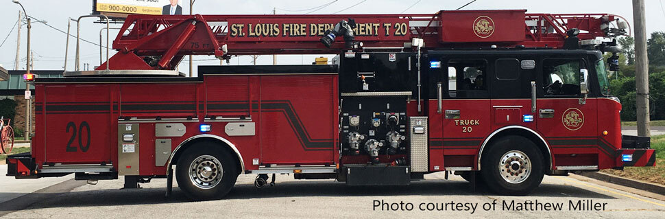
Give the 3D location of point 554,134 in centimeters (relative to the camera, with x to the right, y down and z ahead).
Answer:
(403, 45, 1063)

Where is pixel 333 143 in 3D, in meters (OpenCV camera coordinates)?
(0.02, 0.60, 10.51)

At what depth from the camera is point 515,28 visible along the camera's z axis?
36.4 ft

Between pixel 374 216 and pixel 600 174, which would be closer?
pixel 374 216

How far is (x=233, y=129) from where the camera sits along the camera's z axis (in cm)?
1031

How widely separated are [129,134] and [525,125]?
7037mm

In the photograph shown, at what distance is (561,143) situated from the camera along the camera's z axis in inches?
419

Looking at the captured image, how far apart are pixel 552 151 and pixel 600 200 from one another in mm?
1150

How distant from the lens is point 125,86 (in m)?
10.3

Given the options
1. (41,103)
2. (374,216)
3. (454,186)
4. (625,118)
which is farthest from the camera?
(625,118)

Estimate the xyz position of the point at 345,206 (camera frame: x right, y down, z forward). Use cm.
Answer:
(21, 156, 940)

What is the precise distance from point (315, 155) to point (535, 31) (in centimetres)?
500

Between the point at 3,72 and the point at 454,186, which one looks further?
the point at 3,72

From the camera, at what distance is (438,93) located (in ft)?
34.8

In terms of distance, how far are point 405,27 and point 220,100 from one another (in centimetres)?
379

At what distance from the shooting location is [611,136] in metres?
10.7

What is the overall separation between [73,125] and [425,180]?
7582mm

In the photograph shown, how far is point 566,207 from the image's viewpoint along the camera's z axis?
9.34 m

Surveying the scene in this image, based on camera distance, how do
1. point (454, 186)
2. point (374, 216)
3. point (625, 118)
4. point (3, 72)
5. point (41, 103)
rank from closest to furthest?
point (374, 216) < point (41, 103) < point (454, 186) < point (3, 72) < point (625, 118)

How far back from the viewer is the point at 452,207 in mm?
9250

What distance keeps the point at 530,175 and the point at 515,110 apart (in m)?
1.19

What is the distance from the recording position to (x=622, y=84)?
53281 mm

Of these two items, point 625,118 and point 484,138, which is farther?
point 625,118
